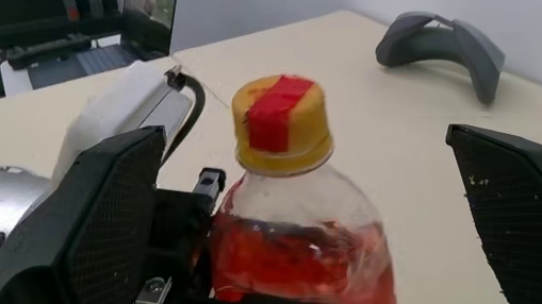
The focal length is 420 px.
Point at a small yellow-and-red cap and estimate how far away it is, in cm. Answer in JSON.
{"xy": [283, 135], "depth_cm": 11.2}
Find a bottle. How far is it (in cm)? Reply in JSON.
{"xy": [297, 234], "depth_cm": 12.8}
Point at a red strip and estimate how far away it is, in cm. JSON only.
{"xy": [268, 114], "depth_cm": 10.9}
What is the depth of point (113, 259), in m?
0.070
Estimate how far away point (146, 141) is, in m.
0.090
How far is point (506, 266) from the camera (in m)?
0.079
